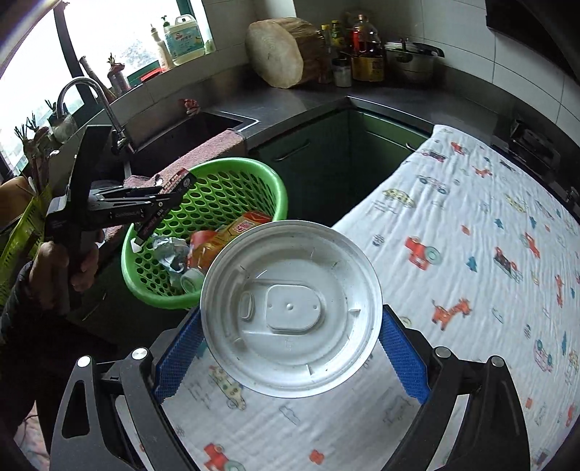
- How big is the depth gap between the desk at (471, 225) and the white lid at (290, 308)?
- roughly 9.9 centimetres
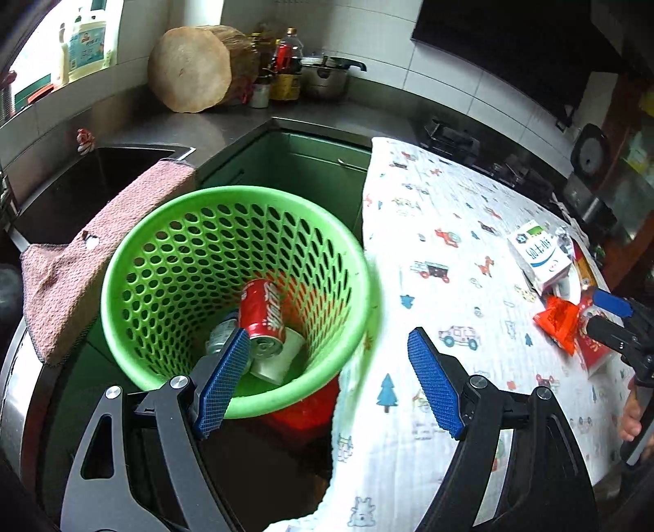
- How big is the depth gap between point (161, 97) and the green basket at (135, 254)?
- roughly 33.8 centimetres
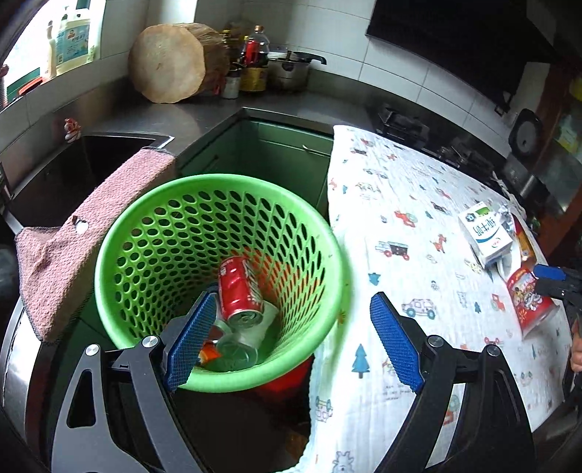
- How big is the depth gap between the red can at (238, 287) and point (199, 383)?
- roughly 19.6 centimetres
